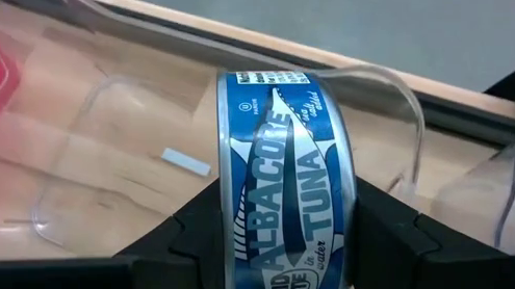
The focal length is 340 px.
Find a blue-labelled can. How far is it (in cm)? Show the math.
Location: (285, 152)
Edge pixels: (222, 198), (355, 192)
Span in pixels = sqrt((355 - 222)^2 + (198 - 192)^2) = 133 px
Actual span: about 3.3 cm
Depth = focal length * actual span / span in pixels = 340 * 3.3 / 133 = 8.4 cm
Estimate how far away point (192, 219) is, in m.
0.073
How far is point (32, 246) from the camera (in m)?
0.258
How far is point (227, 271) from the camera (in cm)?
8.1
